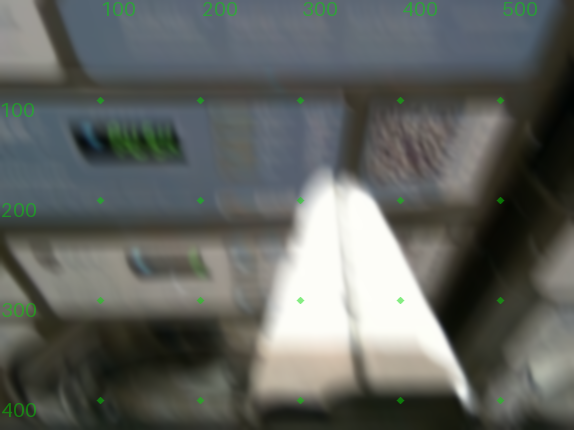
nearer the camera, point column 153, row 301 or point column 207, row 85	point column 207, row 85
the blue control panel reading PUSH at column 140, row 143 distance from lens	27.2 cm
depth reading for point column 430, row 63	24.4 cm
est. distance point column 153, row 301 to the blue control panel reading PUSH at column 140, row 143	19.1 cm
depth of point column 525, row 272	43.1 cm
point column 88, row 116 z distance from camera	25.8 cm
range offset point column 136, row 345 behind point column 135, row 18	27.3 cm
